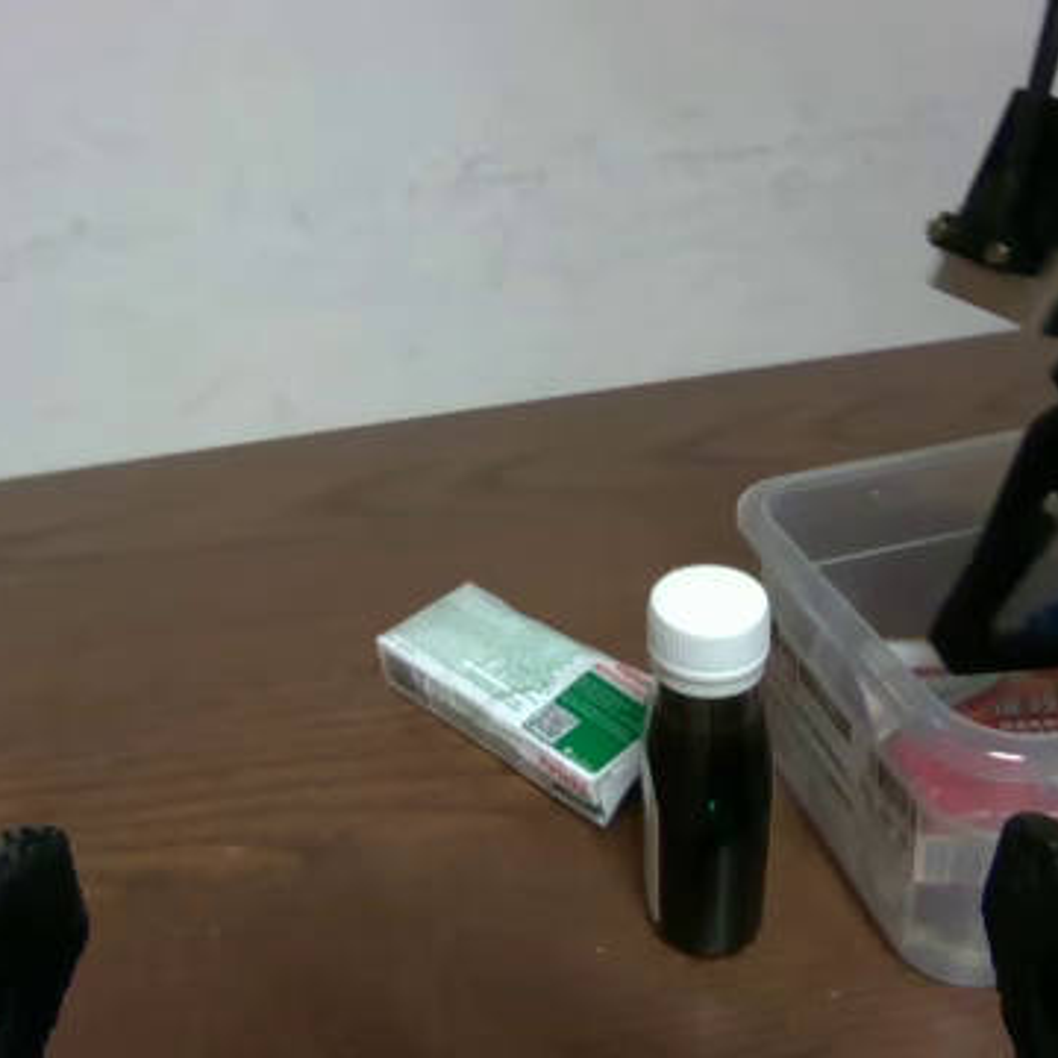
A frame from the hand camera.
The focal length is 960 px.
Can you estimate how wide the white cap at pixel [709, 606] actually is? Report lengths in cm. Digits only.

2.8

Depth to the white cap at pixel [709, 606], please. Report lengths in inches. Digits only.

9.1

